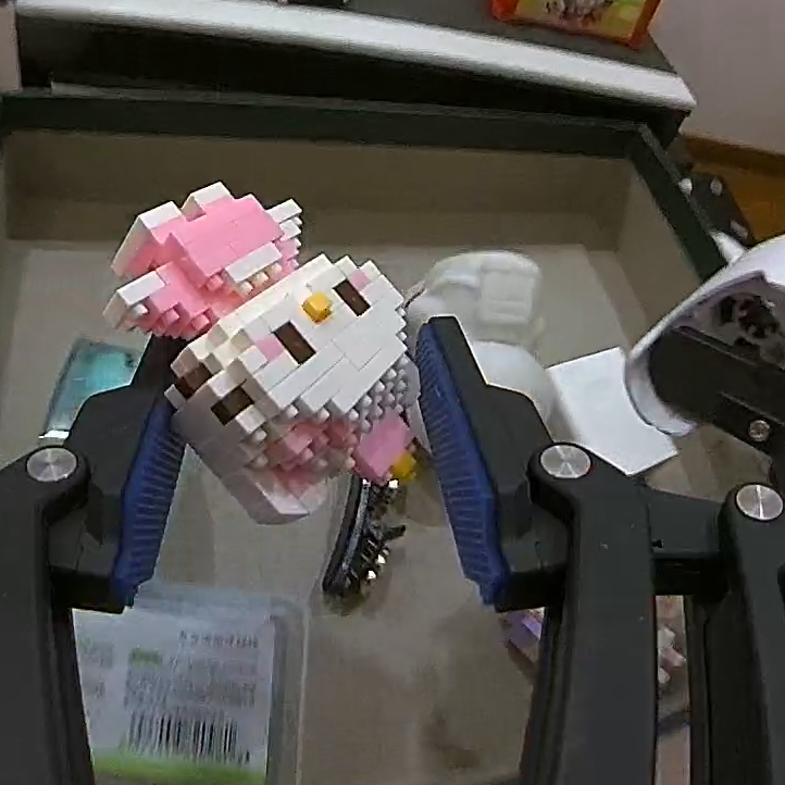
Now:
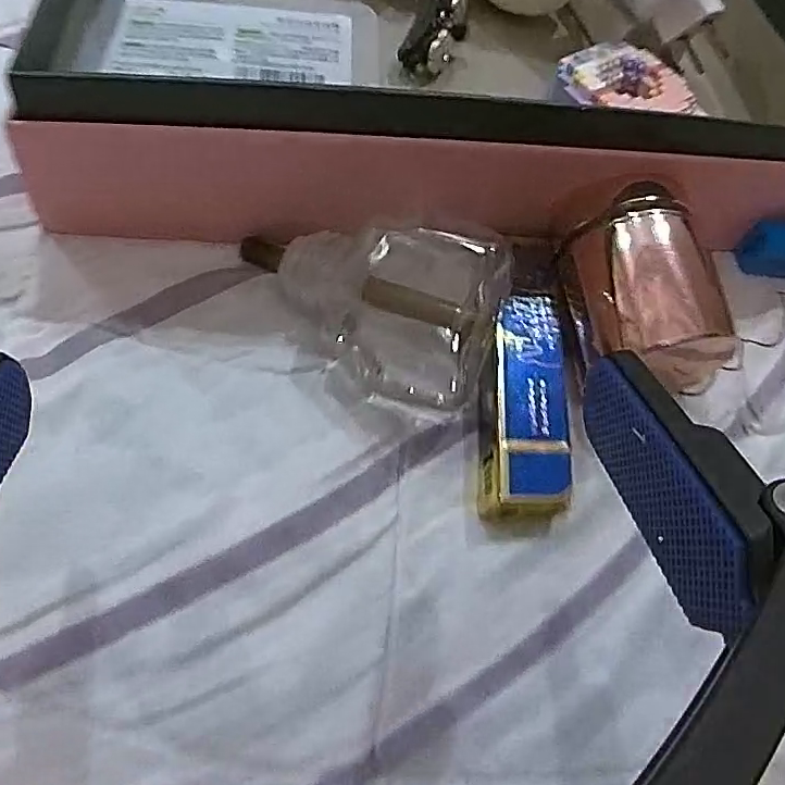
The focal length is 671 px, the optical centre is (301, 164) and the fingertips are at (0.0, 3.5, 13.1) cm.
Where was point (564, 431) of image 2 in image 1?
out of view
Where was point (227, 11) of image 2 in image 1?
[119, 621]
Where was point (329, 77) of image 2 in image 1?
[242, 730]
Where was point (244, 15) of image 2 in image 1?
[139, 628]
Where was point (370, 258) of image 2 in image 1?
out of view
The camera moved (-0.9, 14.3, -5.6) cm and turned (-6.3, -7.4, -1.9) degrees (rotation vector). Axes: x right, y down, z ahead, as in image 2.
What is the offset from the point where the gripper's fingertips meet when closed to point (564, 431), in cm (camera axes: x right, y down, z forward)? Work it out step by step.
In image 1: out of view, so can't triangulate
Depth by eye: about 14.8 cm
Right of the camera: about 6.5 cm
Down from the camera: about 6.6 cm
Offset = (right, down, depth) - fingertips = (6.5, 6.6, 14.8) - (0.0, 3.5, 13.1) = (6.5, 3.1, 1.7) cm
Between the fingers? no
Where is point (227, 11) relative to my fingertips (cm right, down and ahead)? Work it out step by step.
In image 1: (119, 621)
Lens distortion: too large to triangulate
Depth by eye: about 20.2 cm
Right of the camera = (x - centre x) * depth / focal length = (227 - 301) * 20.2 / 671 = -2.2 cm
Down from the camera = (y - centre y) * depth / focal length = (11 - 164) * 20.2 / 671 = -4.6 cm
Offset = (right, down, depth) - fingertips = (-2.2, -4.6, 20.2) - (0.0, 3.5, 13.1) = (-2.2, -8.1, 7.1) cm
Between the fingers? no
